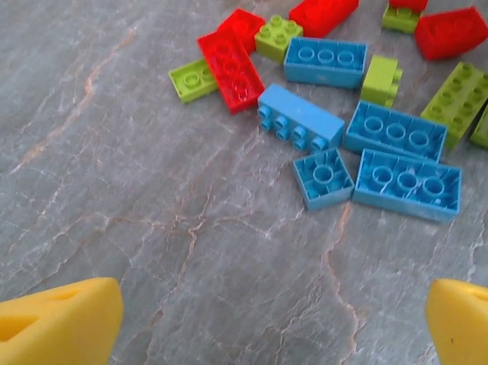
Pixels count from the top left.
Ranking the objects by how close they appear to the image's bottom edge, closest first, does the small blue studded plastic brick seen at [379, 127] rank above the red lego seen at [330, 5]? yes
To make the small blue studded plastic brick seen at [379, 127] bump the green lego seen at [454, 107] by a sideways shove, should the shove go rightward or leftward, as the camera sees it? rightward
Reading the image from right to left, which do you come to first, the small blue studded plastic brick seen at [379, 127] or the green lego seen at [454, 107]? the green lego
